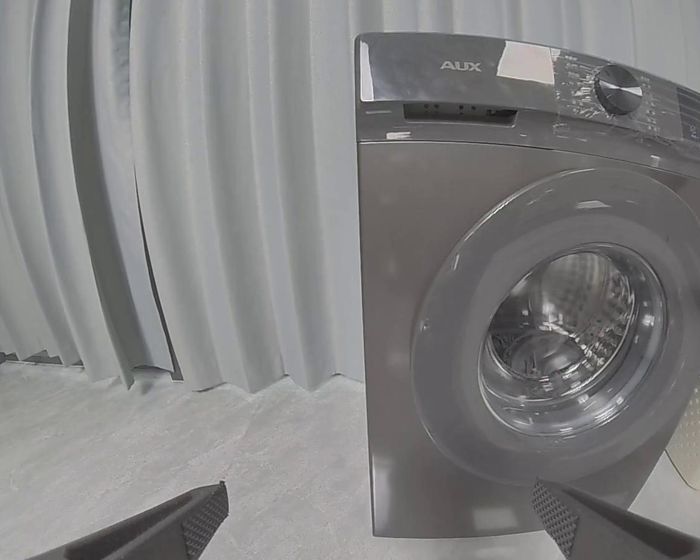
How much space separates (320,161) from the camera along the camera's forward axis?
91.2 cm

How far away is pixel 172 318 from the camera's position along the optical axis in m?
1.024

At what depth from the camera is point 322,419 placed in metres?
0.963

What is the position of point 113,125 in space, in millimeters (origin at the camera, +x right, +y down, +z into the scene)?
(-750, -511, 866)

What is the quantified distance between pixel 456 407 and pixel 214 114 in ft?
3.093

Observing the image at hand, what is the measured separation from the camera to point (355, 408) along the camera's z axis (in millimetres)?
1011

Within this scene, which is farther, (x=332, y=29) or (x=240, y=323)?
(x=240, y=323)

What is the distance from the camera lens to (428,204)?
0.355 meters

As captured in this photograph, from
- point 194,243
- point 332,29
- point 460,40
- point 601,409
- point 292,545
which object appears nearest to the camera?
point 460,40

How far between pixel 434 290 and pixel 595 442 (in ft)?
1.397

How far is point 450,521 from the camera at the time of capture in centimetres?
50.3

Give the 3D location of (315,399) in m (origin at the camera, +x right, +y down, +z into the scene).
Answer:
(-0.122, 0.410, 1.066)

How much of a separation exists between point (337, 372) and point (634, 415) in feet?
3.033

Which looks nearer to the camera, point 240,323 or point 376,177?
point 376,177

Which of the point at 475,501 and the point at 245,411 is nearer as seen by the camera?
the point at 475,501

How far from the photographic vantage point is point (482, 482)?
1.526 feet

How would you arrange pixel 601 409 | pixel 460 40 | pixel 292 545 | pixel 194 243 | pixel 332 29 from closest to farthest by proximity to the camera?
pixel 460 40 → pixel 601 409 → pixel 292 545 → pixel 332 29 → pixel 194 243

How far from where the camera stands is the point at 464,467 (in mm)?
448

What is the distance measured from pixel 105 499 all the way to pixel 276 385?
682 mm

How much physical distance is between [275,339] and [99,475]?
0.724 metres

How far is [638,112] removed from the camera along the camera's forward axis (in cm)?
28.2

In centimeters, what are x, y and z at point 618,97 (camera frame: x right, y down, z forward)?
(29.5, -21.9, 27.3)

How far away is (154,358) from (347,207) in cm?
97.9
